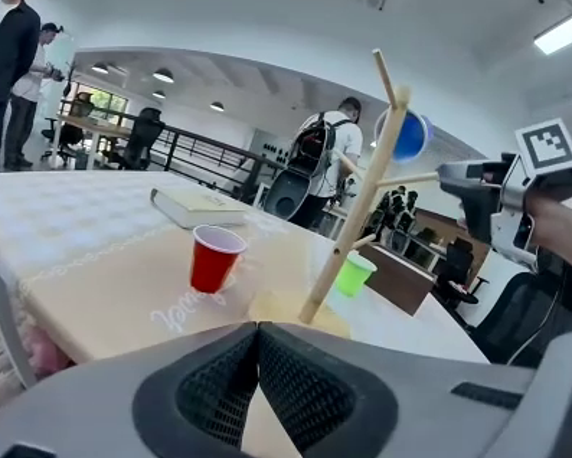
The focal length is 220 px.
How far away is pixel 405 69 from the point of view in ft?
7.522

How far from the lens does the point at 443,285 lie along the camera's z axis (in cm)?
307.6

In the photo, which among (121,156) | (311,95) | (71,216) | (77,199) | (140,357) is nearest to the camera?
(140,357)

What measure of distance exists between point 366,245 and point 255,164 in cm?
245.5

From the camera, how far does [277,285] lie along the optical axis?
39.2 centimetres

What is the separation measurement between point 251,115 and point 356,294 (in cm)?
469.6

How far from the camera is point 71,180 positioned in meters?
0.392

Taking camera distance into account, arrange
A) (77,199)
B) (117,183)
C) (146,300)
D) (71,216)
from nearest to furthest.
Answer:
(146,300) < (71,216) < (77,199) < (117,183)

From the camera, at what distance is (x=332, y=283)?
29.0cm

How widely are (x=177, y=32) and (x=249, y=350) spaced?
159.31 inches

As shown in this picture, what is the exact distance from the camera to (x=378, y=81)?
7.783 feet

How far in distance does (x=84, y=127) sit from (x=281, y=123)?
11.808 ft

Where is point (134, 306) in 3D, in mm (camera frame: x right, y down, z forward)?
(-171, 92, 209)

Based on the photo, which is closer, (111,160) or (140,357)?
(140,357)

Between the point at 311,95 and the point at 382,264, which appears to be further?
the point at 311,95

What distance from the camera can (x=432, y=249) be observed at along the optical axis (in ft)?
11.040

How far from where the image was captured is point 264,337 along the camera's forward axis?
0.326 ft

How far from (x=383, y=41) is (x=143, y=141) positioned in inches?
132.95

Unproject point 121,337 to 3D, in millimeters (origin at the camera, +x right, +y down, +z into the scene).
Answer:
(-158, 112, 168)

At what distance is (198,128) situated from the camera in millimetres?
4417

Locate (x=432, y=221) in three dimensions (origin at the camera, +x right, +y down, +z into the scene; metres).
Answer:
(2.938, -0.131, 4.036)

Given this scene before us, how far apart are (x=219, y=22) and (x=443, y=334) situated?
387.4cm

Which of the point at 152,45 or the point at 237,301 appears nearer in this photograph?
the point at 237,301
